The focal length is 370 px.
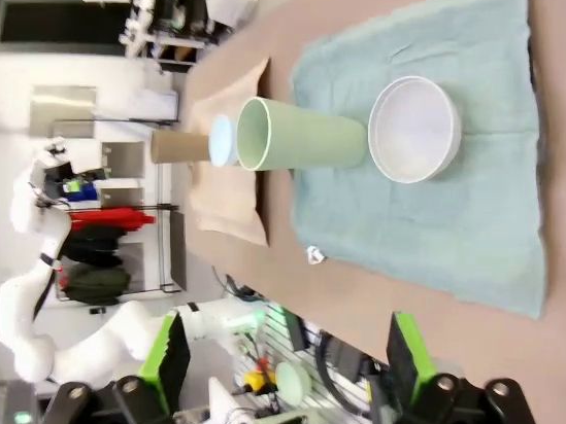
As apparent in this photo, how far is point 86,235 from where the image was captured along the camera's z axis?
4016mm

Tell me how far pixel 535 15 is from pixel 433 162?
20.2 cm

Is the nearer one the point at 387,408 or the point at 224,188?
the point at 387,408

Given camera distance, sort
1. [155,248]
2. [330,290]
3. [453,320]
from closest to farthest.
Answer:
[453,320] → [330,290] → [155,248]

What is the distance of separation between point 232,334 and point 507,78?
978 millimetres

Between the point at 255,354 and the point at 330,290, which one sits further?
the point at 255,354

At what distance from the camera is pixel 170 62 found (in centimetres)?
344.1

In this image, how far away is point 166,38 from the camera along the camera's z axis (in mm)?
2890

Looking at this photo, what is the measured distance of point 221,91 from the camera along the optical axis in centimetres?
87.4

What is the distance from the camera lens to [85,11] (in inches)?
142.20

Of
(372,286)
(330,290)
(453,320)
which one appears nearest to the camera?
(453,320)

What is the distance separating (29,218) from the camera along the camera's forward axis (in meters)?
0.809

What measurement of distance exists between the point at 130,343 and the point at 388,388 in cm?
69.1

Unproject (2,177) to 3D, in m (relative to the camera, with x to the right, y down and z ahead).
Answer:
(-3.271, -0.428, 3.507)

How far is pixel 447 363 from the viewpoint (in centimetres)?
39.0

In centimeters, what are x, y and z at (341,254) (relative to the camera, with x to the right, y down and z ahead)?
(8.6, 6.2, 54.0)

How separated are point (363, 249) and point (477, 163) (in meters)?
0.189

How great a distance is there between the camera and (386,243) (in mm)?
452

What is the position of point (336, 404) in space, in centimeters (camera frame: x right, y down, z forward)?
(12.6, 45.2, 79.3)

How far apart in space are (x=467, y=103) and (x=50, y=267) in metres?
1.025

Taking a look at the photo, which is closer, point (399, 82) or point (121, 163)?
point (399, 82)

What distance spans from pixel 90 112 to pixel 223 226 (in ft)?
12.687

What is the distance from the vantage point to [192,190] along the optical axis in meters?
1.053
